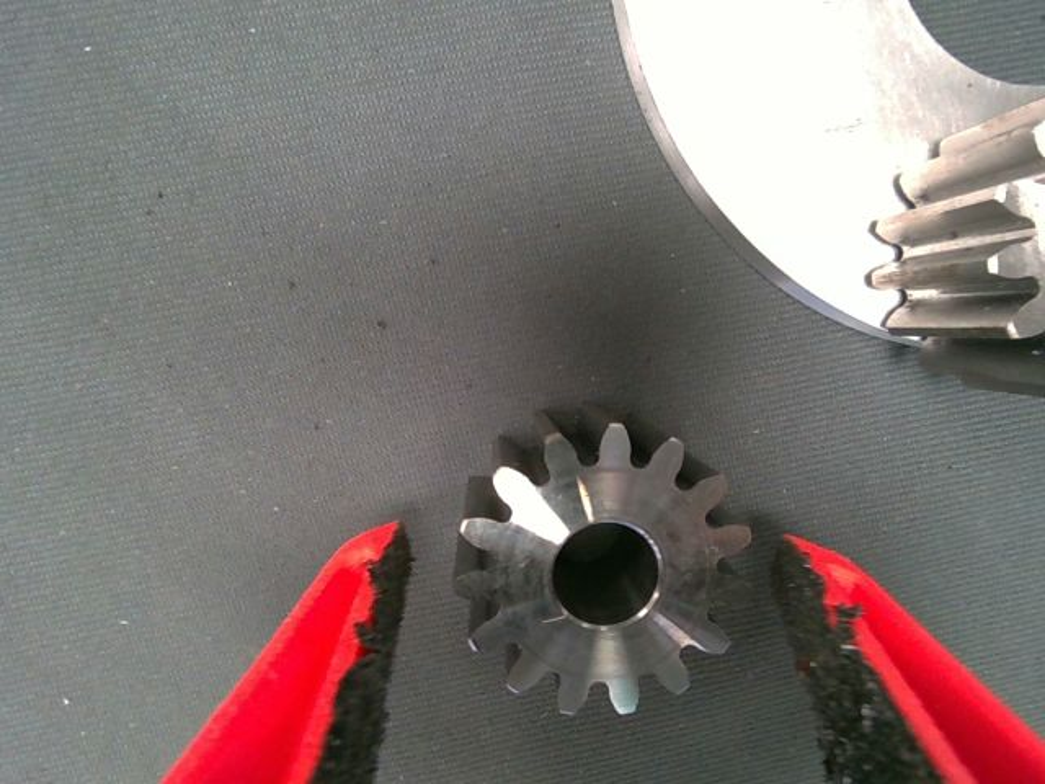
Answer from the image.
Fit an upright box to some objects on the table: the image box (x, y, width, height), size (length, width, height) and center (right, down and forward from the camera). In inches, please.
1. small metal gear: [456, 415, 295, 300], [1.5, 1.4, 1.1], [0.4, 0.9, 3.7] in

